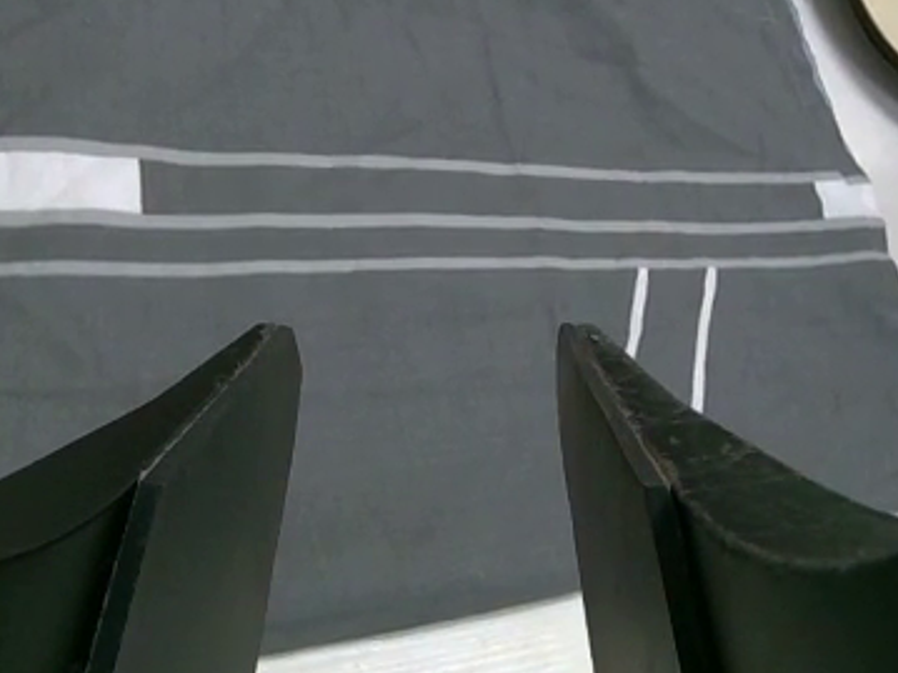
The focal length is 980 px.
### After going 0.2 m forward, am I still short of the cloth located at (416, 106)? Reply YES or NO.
YES

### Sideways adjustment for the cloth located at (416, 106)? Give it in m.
0.015 m left

